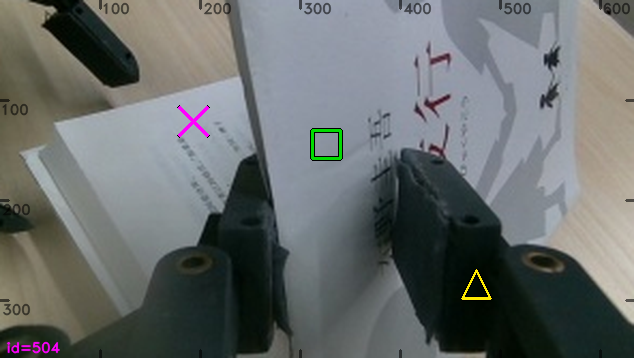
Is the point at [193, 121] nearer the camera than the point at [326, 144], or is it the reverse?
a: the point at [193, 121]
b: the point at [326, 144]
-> b
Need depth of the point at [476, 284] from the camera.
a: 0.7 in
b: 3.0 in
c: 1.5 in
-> b
